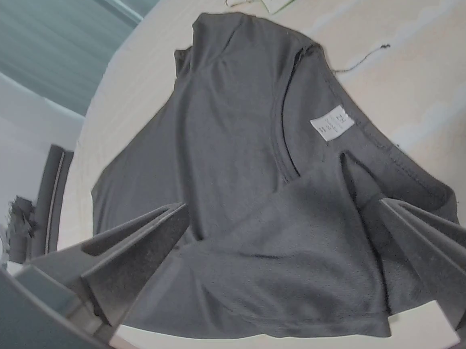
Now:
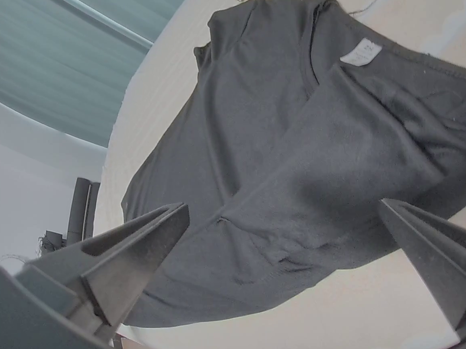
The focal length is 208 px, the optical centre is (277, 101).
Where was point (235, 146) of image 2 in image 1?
[200, 176]
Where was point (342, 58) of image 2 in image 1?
[313, 121]
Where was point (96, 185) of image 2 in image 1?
[69, 154]
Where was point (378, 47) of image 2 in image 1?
[351, 121]
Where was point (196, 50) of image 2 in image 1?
[177, 52]
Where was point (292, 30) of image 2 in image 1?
[272, 67]
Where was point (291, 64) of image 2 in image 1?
[264, 107]
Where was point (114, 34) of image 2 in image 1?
[103, 3]
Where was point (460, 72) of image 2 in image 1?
[421, 178]
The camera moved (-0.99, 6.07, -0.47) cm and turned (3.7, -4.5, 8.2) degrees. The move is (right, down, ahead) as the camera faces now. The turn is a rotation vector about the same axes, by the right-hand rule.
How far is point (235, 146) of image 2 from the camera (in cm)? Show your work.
Match in image 1: (200, 176)
Lens distortion: too large to triangulate
Depth by eye: about 22.7 cm
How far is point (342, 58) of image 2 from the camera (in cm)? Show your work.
Match in image 1: (313, 121)
Lens distortion: small
With the camera's turn undone = (313, 121) rotated by (-3.7, 4.5, -8.2) degrees = (334, 128)
Parallax in y = 128 - 58 = 70 px
Pixels from centre = 128 - 101 = 27 px
Depth = (focal length * move down - pixels from centre * move ahead) / parallax = (208 * 6.07 - 27 * (-0.47)) / 70 = (1262.56 - (-12.69)) / 70 = 1275.25 / 70 = 18.2 cm
